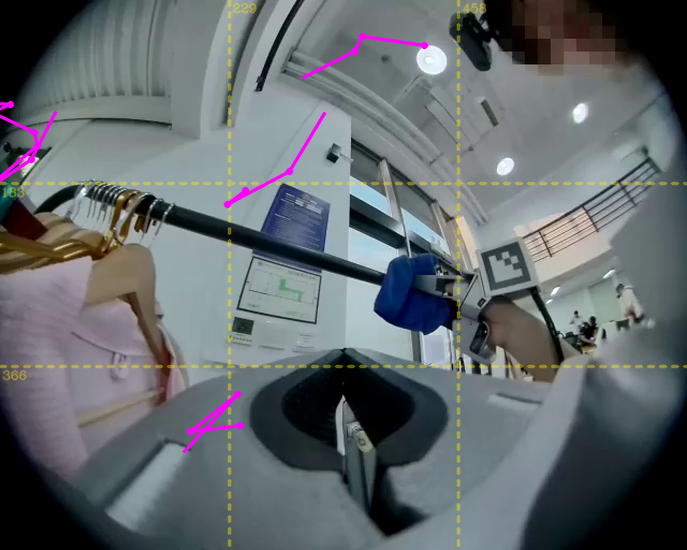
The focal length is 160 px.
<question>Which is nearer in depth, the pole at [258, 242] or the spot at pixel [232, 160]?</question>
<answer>pole at [258, 242]</answer>
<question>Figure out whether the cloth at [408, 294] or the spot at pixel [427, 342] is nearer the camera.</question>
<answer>cloth at [408, 294]</answer>
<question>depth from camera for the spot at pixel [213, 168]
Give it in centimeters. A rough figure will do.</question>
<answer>59</answer>
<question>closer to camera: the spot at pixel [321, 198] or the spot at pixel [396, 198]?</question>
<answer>spot at pixel [321, 198]</answer>
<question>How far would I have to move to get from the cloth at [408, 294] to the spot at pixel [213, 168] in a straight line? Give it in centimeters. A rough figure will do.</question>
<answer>99</answer>
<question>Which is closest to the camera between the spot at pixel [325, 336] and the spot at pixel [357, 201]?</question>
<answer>spot at pixel [325, 336]</answer>
